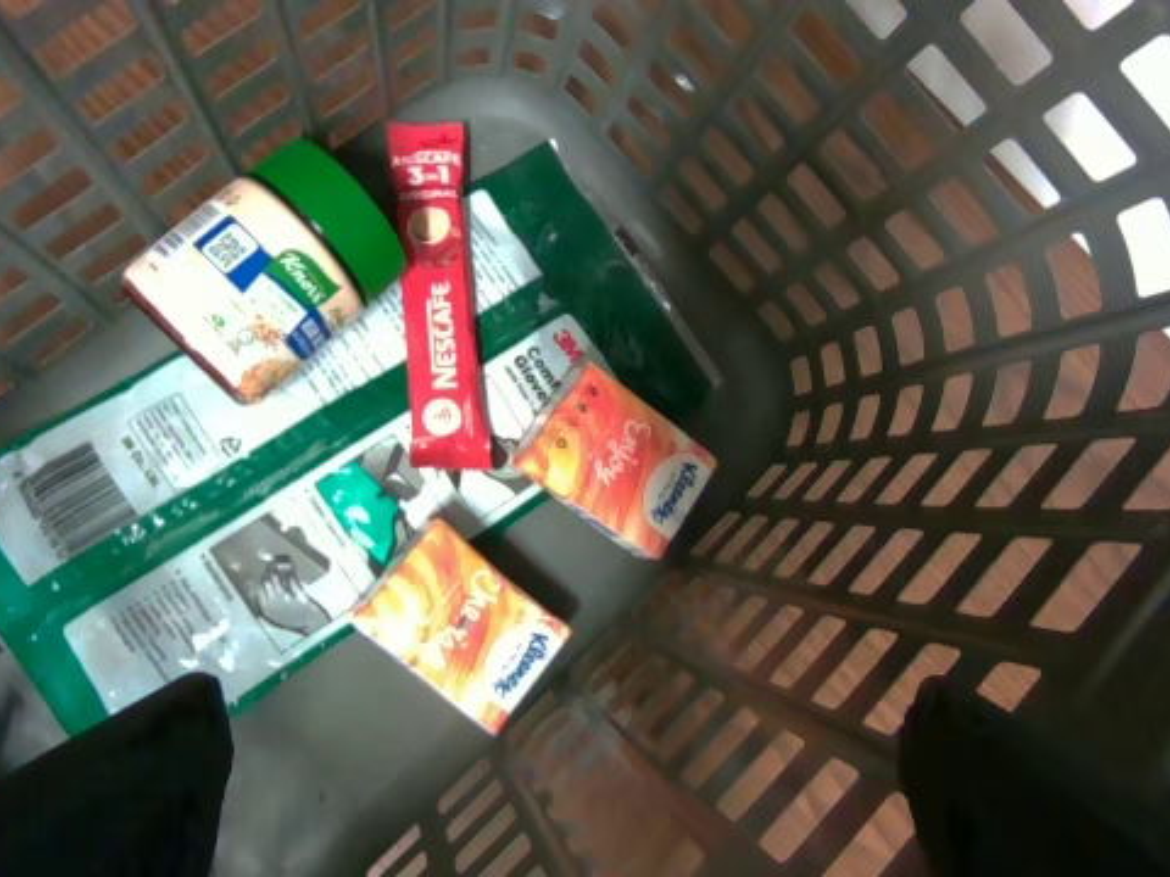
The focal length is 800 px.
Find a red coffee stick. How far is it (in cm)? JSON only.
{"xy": [452, 437], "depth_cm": 32.6}
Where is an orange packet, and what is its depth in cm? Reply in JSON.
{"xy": [447, 617], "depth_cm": 30.5}
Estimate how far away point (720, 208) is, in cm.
34.1
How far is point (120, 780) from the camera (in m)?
0.07
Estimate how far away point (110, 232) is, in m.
0.27
